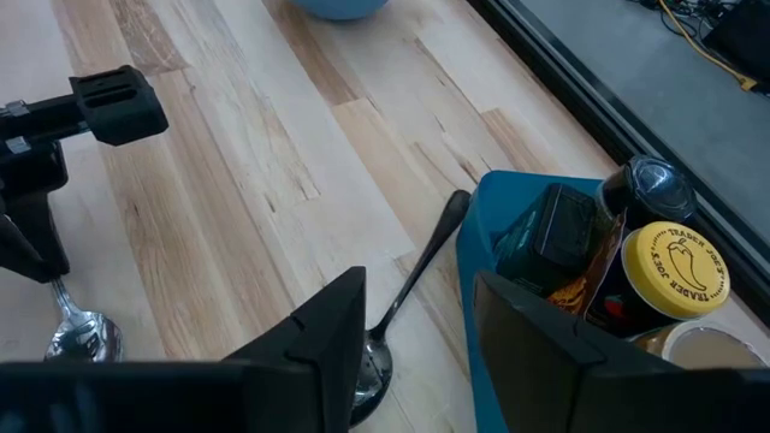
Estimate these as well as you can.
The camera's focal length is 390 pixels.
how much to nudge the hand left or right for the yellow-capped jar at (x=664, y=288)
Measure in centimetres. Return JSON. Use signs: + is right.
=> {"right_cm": 12.2}
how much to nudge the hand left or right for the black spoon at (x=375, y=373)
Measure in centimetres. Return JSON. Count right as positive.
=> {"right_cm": -1.6}
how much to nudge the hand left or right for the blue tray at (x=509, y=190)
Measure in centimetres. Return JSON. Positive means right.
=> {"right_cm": 7.3}
